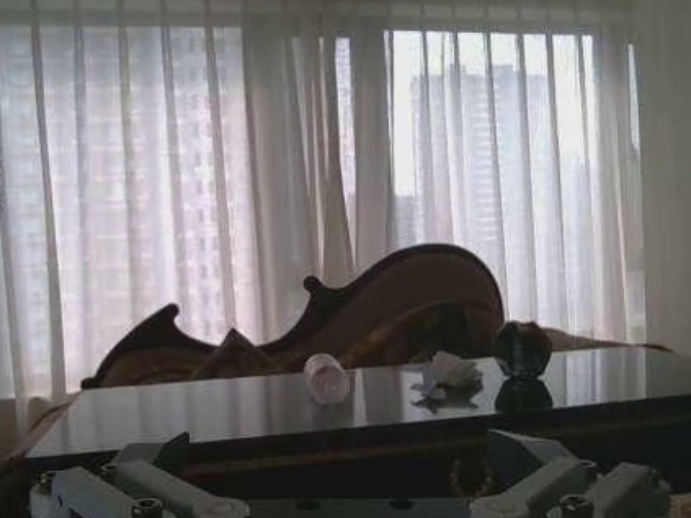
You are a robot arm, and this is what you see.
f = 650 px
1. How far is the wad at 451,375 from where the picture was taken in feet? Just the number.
3.6
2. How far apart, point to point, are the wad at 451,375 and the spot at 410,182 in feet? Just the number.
7.5
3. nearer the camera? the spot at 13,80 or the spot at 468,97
spot at 13,80
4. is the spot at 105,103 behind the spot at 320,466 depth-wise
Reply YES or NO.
YES
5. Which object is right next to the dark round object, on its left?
The crumpled white wad is just to the left of the dark round object.
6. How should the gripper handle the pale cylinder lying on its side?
Close the jaws gently around its sides, taking care not to make it roll away.
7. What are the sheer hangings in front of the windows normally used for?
Softening daylight and giving privacy
